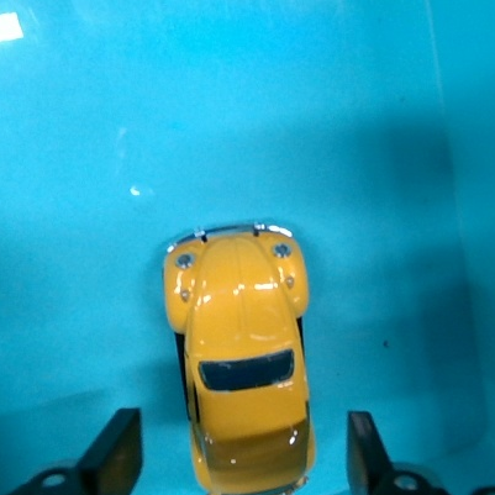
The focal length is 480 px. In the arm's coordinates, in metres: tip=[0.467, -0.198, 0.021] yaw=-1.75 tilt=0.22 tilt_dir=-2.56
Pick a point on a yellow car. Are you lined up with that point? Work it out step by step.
Yellow car: pixel (235, 280)
Going straight down, the gripper lands at: (246, 432)
Error right in the picture ≈ -0.002 m
Error up in the picture ≈ 0.055 m
Picture right, in the arm's axes = (cos(yaw), sin(yaw)) = (cos(-1.75), sin(-1.75)) = (-0.178, -0.984)
Picture up, in the arm's axes = (-sin(yaw), cos(yaw)) = (0.984, -0.178)
Move = error right × picture right + error up × picture up = -0.002 × (-0.178, -0.984) + 0.055 × (0.984, -0.178) = (0.054, -0.008) m
Goal = tip + move = (0.467, -0.198) + (0.054, -0.008) = (0.521, -0.206) m
Distance to move = √(0.054² + (-0.008)²) = 0.055 m
Lined up (within 0.02 m)? 0.055 ≥ 0.02, so no
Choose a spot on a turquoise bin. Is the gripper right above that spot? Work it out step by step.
Turquoise bin: pixel (452, 124)
Going straight down, the gripper lands at: (246, 432)
Error right in the picture ≈ 0.080 m
Error up in the picture ≈ 0.101 m
Picture right, in the arm's axes = (cos(yaw), sin(yaw)) = (cos(-1.75), sin(-1.75)) = (-0.178, -0.984)
Picture up, in the arm's axes = (-sin(yaw), cos(yaw)) = (0.984, -0.178)
Move = error right × picture right + error up × picture up = 0.080 × (-0.178, -0.984) + 0.101 × (0.984, -0.178) = (0.085, -0.097) m
Goal = tip + move = (0.467, -0.198) + (0.085, -0.097) = (0.552, -0.295) m
Distance to move = √(0.085² + (-0.097)²) = 0.129 m
Lined up (within 0.02 m)? 0.129 ≥ 0.02, so no
